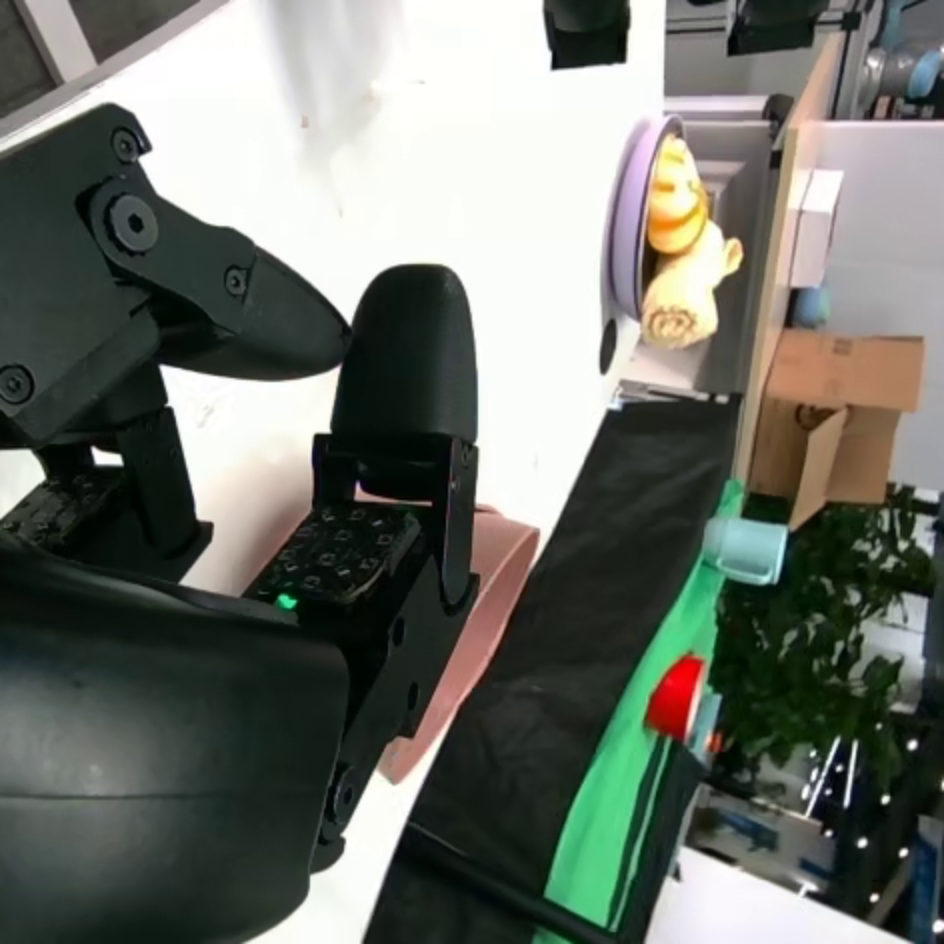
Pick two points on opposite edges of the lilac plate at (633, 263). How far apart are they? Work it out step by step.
True span ≈ 16.5 cm
Edges: (620, 309), (659, 119)
Span in pixels = √((659 - 620)² + (309 - 119)²) = 194 px
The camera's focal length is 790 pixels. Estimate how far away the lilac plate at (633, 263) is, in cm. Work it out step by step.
Distance = focal length · true span / span in pixels = 790 · 16.5 / 194 = 67.2 cm
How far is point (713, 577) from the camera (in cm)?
100.8
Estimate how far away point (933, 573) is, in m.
3.499
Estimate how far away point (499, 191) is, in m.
0.492
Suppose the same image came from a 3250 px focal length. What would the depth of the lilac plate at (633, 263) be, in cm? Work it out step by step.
Distance = focal length · true span / span in pixels = 3250 · 16.5 / 194 = 276.4 cm
